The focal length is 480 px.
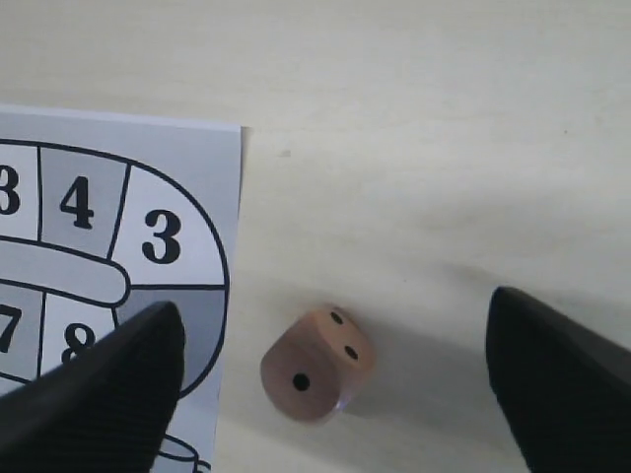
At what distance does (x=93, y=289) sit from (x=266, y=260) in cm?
8.6

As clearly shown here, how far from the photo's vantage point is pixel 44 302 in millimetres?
226

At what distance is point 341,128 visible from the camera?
6.90 inches

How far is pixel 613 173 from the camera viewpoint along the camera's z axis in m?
0.147

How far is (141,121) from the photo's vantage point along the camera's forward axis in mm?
204

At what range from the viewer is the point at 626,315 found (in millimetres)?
147

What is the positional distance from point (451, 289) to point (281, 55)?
0.343 feet

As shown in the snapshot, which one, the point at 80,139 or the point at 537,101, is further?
the point at 80,139

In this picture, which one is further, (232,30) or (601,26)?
(232,30)

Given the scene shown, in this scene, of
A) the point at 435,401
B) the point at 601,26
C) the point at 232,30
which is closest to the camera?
the point at 601,26

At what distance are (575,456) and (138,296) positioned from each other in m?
0.173

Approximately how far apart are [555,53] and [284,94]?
0.299 feet

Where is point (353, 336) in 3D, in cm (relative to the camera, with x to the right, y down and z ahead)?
(1.3, 4.1, 16.6)

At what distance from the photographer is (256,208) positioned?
18.8cm

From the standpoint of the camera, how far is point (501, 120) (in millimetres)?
157

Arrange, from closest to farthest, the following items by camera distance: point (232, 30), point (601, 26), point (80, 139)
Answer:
point (601, 26) → point (232, 30) → point (80, 139)

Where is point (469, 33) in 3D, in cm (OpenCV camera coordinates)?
(5.0, -6.0, 16.0)

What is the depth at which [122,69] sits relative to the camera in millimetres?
207

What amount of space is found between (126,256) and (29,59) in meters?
0.103

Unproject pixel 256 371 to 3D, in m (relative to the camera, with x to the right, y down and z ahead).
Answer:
(-0.023, 0.060, 0.191)

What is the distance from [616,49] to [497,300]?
9.0 cm

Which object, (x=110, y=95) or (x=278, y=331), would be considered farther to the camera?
(x=110, y=95)

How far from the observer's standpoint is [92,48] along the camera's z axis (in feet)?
0.695
